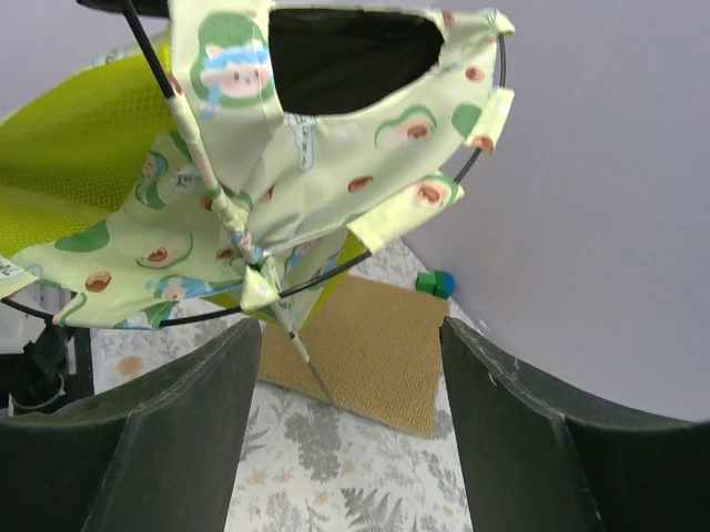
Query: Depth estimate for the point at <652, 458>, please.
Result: 1.9 inches
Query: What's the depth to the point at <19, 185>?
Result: 11.7 inches
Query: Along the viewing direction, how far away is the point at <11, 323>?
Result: 21.3 inches
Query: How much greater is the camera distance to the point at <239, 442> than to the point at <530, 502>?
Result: 1.8 inches
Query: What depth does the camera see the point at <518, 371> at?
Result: 3.8 inches
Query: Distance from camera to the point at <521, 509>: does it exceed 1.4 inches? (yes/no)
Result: yes
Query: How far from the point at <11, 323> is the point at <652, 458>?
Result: 26.8 inches
